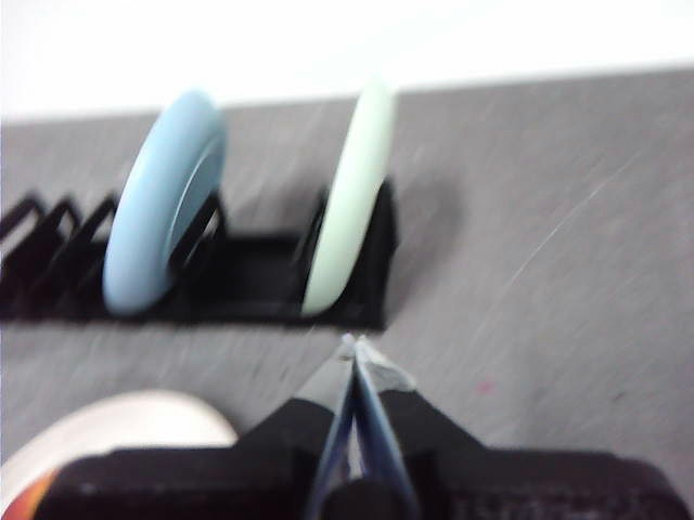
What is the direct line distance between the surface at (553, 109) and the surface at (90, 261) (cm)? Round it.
~60cm.

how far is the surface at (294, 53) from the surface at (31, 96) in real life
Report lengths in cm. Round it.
~50cm.

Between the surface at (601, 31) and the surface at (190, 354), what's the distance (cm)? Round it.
~68cm.

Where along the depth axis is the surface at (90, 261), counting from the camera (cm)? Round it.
~52cm.

